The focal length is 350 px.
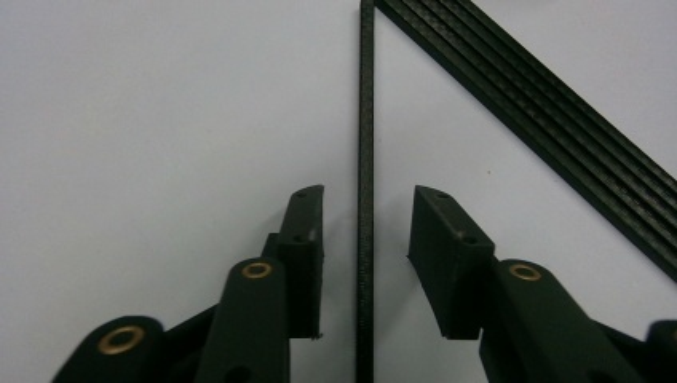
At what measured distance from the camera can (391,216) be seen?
4.61 inches

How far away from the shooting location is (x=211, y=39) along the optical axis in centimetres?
14.4

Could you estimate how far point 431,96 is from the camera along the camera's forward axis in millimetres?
134

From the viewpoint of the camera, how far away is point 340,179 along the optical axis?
12.2 centimetres

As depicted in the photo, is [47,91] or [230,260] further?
[47,91]

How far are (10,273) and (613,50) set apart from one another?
238 mm

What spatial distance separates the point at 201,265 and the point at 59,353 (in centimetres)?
4.7

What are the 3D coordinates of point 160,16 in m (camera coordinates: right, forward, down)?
(-0.077, 0.148, -0.076)

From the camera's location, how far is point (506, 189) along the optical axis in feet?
0.397

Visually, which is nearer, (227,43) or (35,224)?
(35,224)

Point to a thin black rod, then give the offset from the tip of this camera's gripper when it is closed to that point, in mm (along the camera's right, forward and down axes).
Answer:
(364, 120), offset (0, 15, -34)

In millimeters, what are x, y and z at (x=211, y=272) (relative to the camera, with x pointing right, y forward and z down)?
(-41, 110, 26)

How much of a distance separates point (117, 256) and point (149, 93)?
0.208 ft

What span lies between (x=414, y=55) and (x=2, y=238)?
162 mm

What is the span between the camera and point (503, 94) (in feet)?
0.427

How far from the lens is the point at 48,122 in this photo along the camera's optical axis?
0.130 meters

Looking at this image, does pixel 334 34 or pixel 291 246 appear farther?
pixel 334 34

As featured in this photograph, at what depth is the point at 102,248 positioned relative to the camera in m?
0.113
